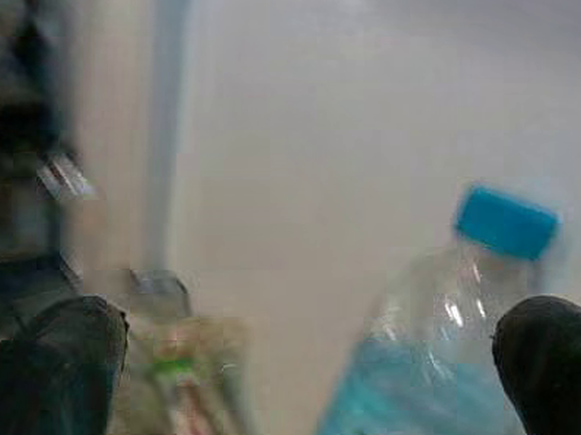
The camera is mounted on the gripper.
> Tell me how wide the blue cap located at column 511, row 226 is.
Close to 0.018 m.
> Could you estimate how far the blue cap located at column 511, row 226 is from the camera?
Approximately 0.184 m.
